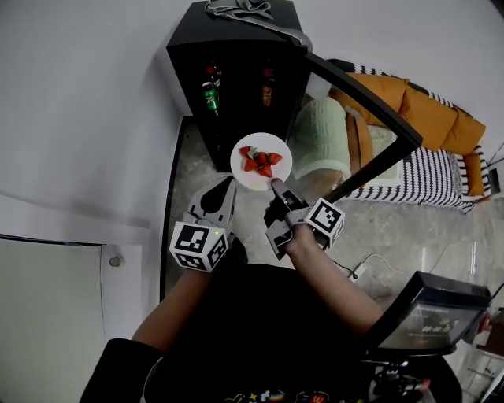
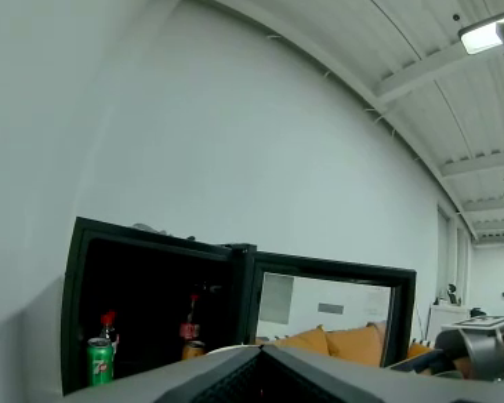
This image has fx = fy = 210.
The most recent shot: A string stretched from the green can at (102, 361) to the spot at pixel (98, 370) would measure 0.024 metres.
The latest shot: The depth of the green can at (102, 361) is 0.314 metres.
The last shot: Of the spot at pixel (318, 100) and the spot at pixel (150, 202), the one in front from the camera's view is the spot at pixel (150, 202).
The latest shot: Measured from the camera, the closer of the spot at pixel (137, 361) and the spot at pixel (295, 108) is the spot at pixel (137, 361).
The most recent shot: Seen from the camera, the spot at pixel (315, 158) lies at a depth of 1.418 metres.
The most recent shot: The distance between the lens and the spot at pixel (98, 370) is 0.297 metres.
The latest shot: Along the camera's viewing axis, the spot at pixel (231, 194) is 1.102 metres out.
